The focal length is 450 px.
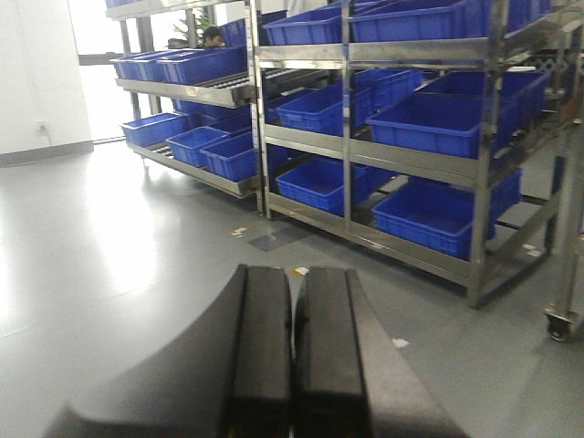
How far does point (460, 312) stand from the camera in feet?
5.454

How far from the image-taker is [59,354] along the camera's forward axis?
5.111ft

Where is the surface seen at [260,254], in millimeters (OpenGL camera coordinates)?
(-95, -263, -2175)

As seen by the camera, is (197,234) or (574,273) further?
(197,234)

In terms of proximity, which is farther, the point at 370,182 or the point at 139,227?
the point at 139,227

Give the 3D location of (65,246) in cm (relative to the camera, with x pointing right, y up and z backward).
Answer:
(-111.8, -24.4, -235.8)

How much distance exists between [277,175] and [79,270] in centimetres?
111.0

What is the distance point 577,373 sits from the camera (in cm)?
134.6

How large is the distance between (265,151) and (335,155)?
52.7 cm

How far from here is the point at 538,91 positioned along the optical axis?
1.818 meters

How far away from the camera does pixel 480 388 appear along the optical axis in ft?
4.321

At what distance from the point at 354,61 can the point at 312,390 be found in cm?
187.1

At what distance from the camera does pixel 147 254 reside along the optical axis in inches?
88.08

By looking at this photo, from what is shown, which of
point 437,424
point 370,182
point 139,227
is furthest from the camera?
point 139,227

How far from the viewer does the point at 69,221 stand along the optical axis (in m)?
2.686

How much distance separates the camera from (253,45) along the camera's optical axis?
227.9 centimetres

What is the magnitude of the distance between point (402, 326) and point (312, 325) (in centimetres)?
163.5

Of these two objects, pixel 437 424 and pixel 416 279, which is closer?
pixel 437 424

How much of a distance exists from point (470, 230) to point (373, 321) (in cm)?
173.9

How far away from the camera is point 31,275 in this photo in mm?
2094

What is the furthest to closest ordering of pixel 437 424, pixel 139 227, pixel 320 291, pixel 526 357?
pixel 139 227 > pixel 526 357 > pixel 320 291 > pixel 437 424

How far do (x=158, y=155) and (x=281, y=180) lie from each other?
50.88 inches

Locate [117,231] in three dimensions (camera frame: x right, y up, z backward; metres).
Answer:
(-0.904, -0.175, -2.508)
